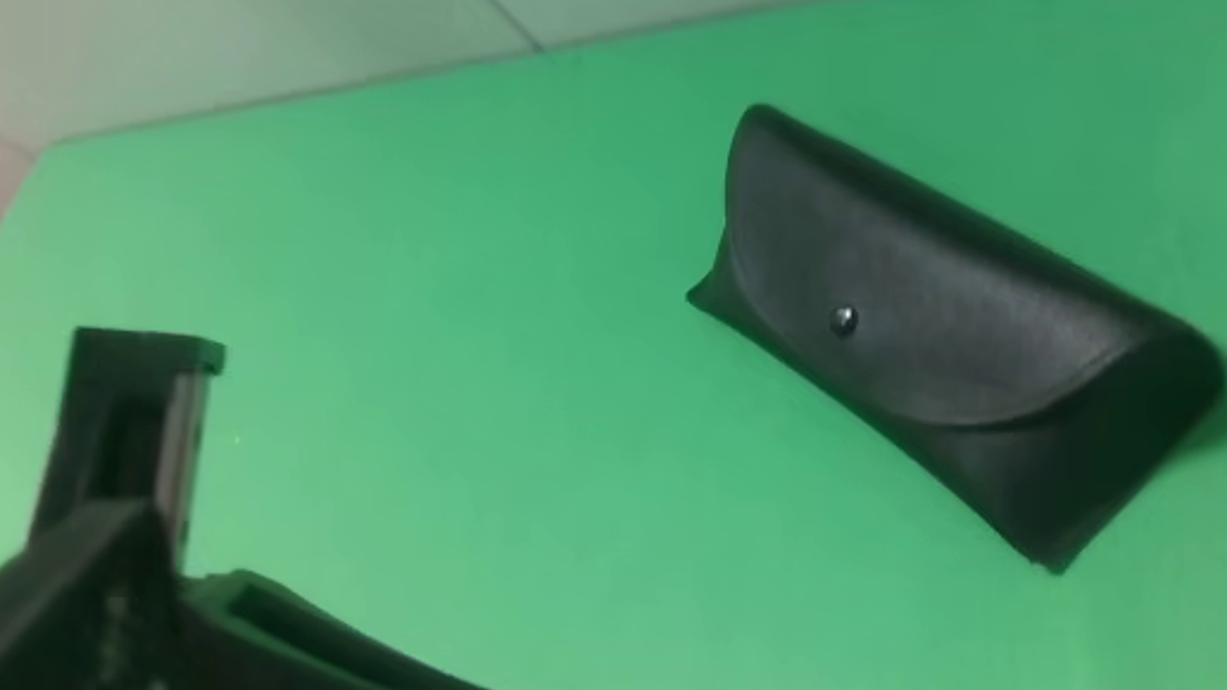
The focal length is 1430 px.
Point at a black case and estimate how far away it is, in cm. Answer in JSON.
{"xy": [1037, 386], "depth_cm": 37.1}
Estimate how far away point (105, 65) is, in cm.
74.5
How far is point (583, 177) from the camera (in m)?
0.578
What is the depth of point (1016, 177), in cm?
44.9
